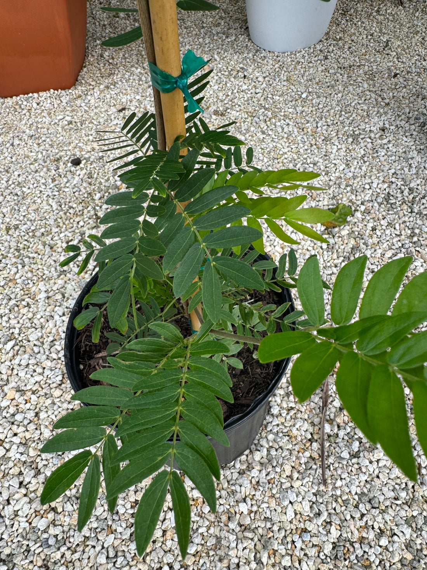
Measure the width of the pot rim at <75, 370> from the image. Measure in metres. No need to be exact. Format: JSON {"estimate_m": 0.29}
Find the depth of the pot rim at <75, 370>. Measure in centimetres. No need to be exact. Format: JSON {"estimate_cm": 71}
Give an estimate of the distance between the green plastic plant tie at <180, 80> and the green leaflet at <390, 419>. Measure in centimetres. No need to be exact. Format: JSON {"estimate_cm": 31}
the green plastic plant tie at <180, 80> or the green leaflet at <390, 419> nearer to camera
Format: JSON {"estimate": "green leaflet"}
